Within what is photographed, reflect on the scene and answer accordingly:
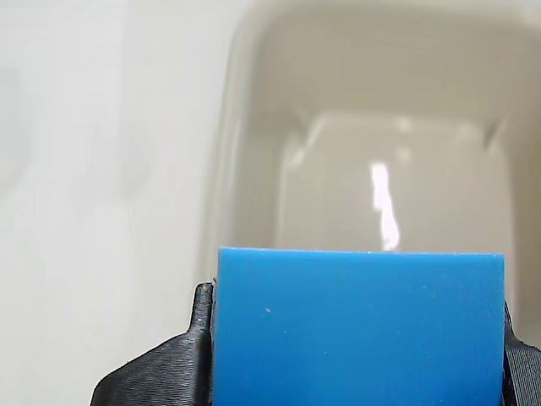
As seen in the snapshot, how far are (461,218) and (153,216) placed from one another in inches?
7.18

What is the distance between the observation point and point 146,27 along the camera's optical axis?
385 mm

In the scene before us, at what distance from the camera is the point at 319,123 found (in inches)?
13.99

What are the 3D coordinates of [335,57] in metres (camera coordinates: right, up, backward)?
(0.027, 0.082, -0.315)

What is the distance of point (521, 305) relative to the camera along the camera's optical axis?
31.5cm

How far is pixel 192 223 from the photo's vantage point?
0.335m

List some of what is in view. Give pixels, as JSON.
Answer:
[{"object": "cube", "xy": [360, 326]}]

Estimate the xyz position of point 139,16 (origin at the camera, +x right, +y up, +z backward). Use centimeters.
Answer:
(-10.6, 13.6, -38.8)

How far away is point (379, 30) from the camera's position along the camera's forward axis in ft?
0.970

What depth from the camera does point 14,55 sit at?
0.380 m

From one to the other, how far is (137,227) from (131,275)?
0.029 metres

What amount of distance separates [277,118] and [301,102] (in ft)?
0.063

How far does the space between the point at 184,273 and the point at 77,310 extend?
0.069m

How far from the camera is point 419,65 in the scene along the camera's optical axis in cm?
31.9

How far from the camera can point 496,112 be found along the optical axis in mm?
336
